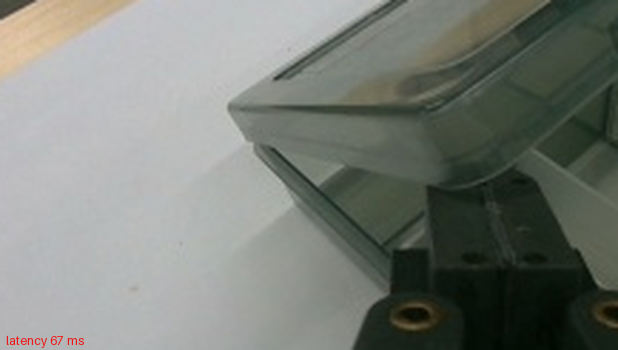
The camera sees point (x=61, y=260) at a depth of 245 millimetres.
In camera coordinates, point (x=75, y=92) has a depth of 309 millimetres.
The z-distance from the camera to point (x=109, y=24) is 339 millimetres.
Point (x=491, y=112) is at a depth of 90 millimetres.
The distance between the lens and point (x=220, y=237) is 230 millimetres.
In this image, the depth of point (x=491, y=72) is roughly 90 millimetres.
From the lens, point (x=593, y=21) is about 91 millimetres away.
